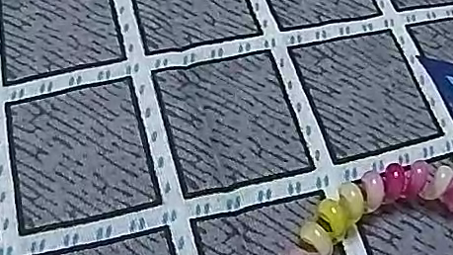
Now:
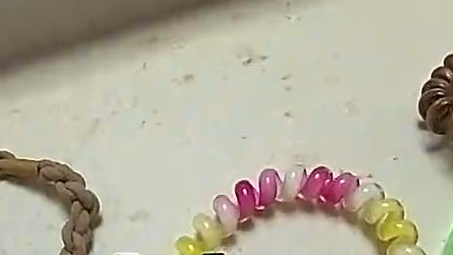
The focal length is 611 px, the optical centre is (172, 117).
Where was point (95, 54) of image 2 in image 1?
out of view
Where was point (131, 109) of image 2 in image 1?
out of view
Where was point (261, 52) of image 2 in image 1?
out of view
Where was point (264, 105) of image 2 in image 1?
out of view
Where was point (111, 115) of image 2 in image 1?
out of view
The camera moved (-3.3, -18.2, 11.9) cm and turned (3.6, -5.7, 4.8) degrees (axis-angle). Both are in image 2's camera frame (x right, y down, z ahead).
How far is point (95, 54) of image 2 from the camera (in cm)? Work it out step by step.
In image 1: out of view, so can't triangulate
Estimated depth ≈ 19.2 cm
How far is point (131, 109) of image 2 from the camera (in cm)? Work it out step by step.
In image 1: out of view, so can't triangulate
Estimated depth ≈ 17.8 cm
